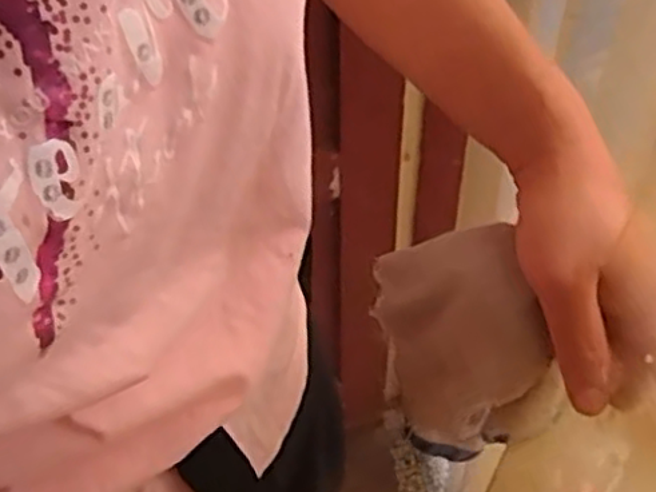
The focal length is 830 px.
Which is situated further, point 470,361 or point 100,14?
point 470,361

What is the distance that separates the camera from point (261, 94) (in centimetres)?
30.1

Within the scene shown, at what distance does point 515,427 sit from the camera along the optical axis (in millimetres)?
457

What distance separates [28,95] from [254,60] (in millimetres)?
90

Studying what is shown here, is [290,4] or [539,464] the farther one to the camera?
[539,464]

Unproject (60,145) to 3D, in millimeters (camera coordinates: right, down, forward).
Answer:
(-75, -28, 230)

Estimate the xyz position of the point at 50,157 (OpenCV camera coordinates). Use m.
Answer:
(-0.078, -0.025, 0.229)

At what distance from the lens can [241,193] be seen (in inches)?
13.34

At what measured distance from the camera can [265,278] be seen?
0.384 m

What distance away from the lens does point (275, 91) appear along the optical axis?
12.18 inches

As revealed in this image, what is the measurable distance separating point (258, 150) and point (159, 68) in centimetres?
7.8

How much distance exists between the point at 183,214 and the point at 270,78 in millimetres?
60

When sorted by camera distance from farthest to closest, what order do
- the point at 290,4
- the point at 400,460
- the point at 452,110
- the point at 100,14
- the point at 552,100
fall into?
the point at 400,460 > the point at 452,110 > the point at 552,100 > the point at 290,4 > the point at 100,14

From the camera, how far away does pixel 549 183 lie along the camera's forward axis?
0.365 m

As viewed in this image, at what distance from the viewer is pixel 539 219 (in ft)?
1.198

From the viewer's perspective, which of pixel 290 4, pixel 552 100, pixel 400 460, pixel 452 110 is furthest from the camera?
pixel 400 460

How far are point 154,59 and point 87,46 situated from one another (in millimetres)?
31

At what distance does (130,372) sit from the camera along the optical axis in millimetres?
322

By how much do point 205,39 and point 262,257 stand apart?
0.447 feet

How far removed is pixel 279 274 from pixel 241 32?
5.49 inches

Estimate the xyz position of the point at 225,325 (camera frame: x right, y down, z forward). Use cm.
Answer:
(-4.7, 3.6, 37.5)

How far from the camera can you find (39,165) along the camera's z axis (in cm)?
22.8

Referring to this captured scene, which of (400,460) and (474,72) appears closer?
(474,72)
